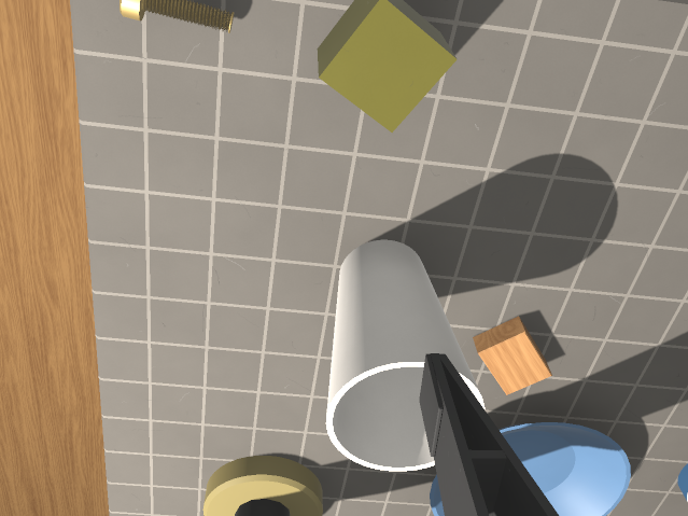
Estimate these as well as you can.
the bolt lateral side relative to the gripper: Left.
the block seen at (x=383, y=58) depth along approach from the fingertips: 6.9 in.
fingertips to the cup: 6.6 in.
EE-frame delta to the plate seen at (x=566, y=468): Right 8.4 in, down 11.6 in, forward 9.0 in.
